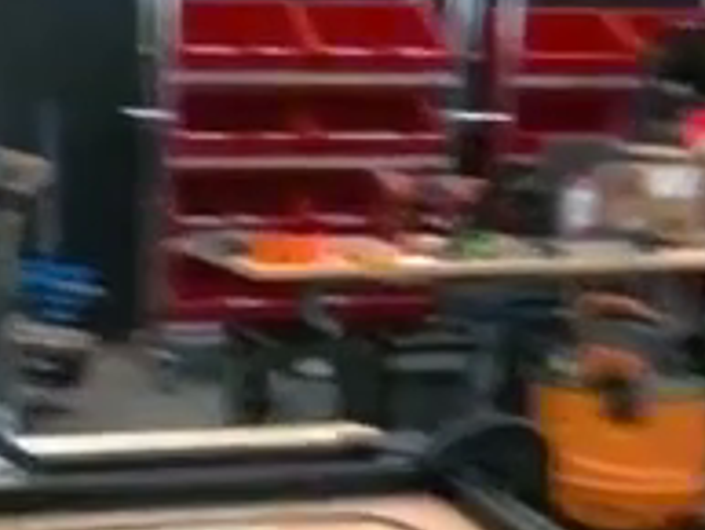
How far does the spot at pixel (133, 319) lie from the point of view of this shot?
~192.2 in.

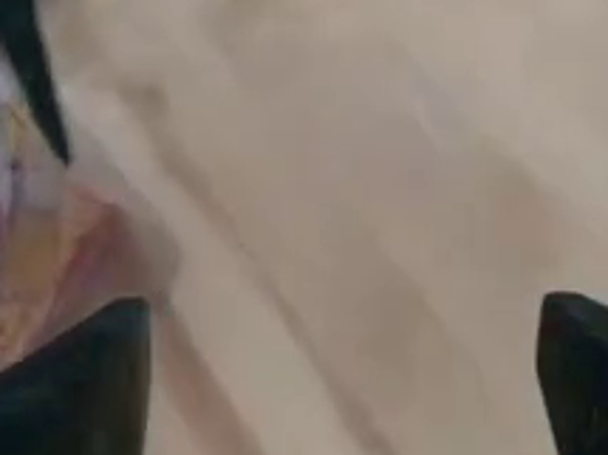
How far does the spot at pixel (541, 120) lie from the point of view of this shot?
~14.1 in.

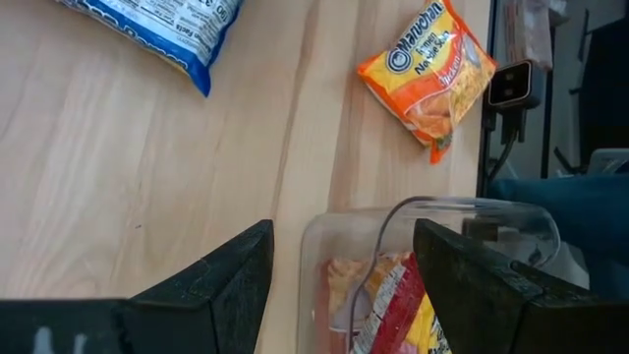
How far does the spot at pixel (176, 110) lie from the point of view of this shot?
~8.4 in.

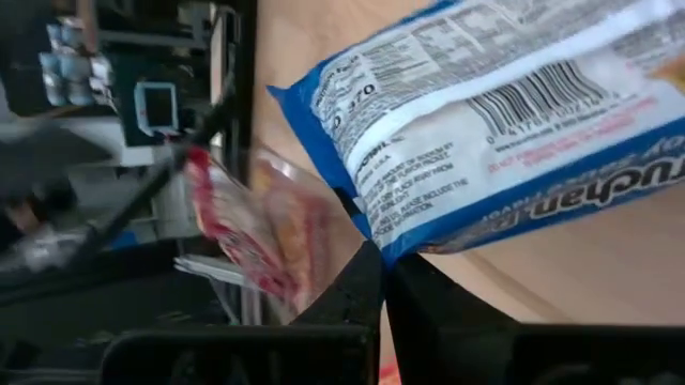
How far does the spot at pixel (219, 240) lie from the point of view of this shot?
~10.8 in.

